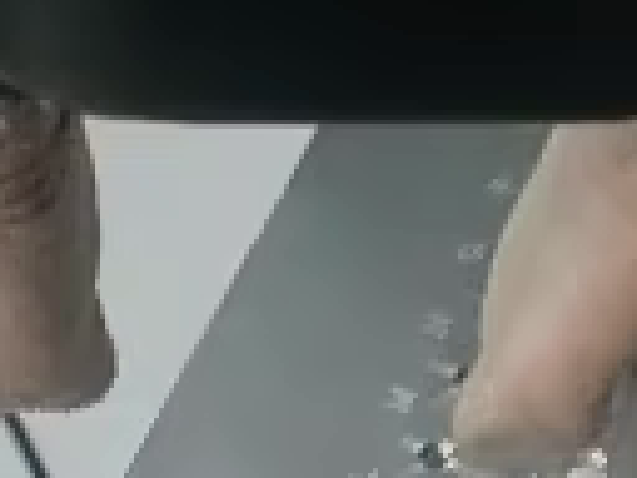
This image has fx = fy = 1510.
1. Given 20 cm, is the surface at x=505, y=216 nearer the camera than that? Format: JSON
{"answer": false}
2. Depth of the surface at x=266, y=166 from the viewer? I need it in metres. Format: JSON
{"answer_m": 0.379}
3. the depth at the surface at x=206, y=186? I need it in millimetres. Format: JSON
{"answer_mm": 378}
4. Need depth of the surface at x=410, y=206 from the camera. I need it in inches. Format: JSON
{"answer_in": 14.3}
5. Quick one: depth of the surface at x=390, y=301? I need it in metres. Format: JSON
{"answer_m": 0.352}
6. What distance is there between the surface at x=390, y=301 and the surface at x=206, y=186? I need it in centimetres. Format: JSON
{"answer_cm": 5.9}
